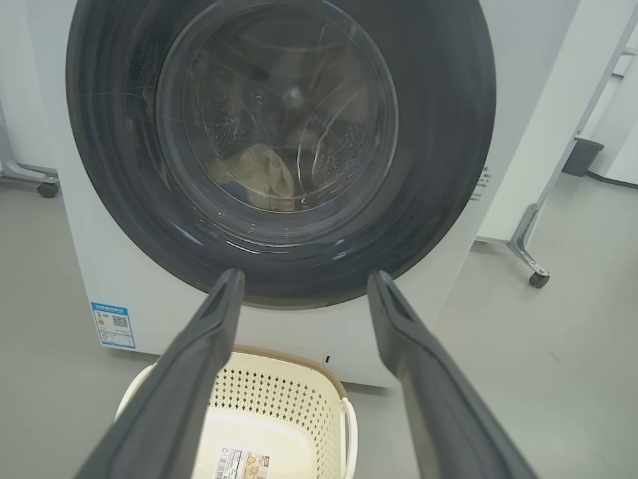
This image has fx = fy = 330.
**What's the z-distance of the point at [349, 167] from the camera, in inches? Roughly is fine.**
17 inches.

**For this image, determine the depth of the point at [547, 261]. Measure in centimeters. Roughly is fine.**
131 centimeters.

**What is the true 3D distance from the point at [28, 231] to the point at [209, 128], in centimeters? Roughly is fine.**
85 centimeters.

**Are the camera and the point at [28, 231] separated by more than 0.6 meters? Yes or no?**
Yes.

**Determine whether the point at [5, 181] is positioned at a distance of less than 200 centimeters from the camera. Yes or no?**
Yes.

